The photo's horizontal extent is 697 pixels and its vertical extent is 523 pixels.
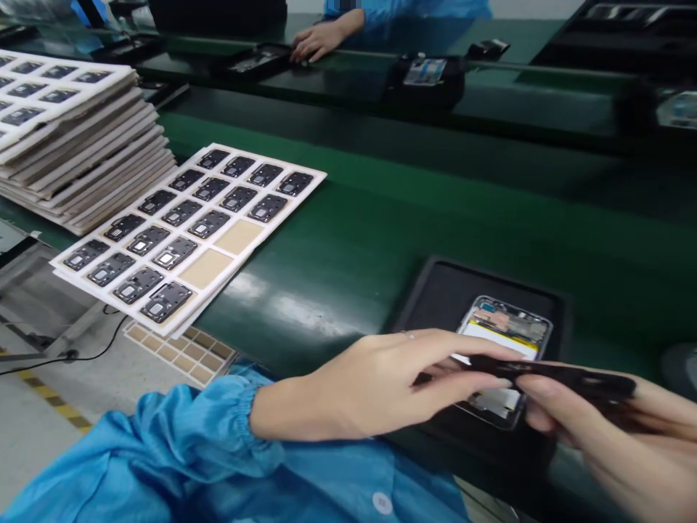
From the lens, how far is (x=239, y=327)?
277 millimetres

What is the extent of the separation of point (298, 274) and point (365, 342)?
16.3cm

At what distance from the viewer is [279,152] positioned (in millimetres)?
480

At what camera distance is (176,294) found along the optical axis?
0.26 metres

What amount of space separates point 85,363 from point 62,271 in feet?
3.20

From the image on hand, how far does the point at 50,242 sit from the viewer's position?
0.25m

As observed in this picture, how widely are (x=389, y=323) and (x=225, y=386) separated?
218 mm

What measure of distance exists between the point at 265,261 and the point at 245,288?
0.06 metres

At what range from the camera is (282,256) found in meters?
0.34

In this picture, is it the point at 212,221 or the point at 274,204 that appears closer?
the point at 212,221

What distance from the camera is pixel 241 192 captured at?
367 millimetres

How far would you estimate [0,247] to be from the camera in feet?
0.92

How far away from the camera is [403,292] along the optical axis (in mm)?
363

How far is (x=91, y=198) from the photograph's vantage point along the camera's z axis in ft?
0.83

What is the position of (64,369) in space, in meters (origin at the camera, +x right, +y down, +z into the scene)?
(-1.164, 0.628, 0.625)

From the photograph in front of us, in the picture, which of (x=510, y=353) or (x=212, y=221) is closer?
(x=510, y=353)

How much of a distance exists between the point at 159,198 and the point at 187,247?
14.8 centimetres

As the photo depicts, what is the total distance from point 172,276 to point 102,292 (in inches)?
4.13

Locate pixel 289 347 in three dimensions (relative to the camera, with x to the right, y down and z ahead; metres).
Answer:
(-0.070, 0.142, 0.288)

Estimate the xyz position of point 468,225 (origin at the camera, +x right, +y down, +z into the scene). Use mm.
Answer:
(164, -70, 446)
